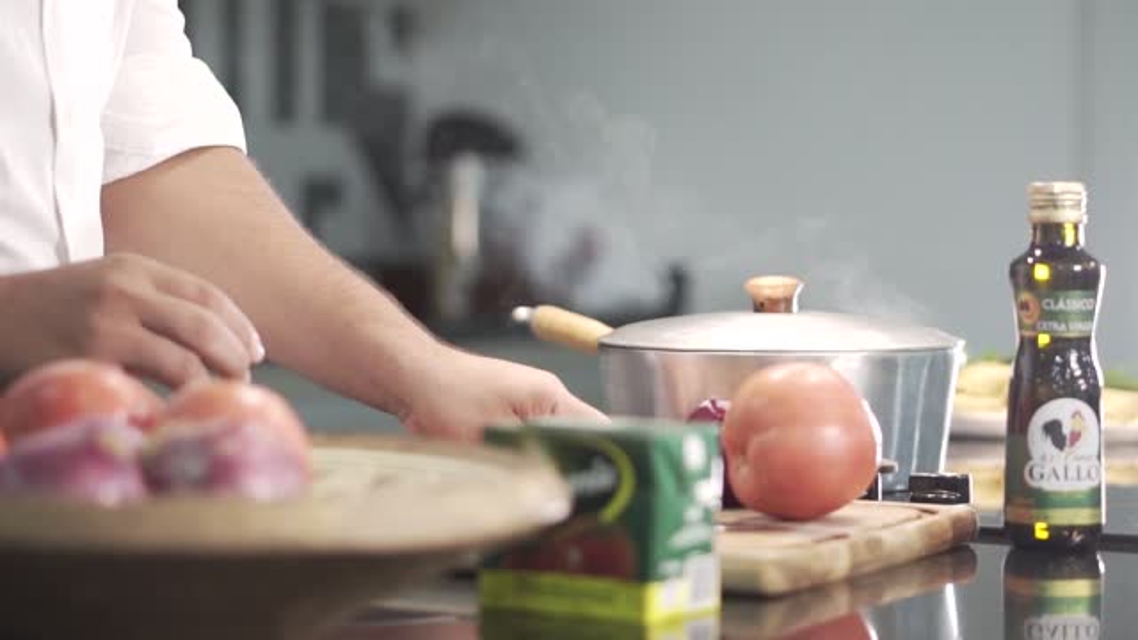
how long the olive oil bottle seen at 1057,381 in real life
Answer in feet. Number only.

0.7

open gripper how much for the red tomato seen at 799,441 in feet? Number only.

0.3

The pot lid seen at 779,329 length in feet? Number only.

0.7

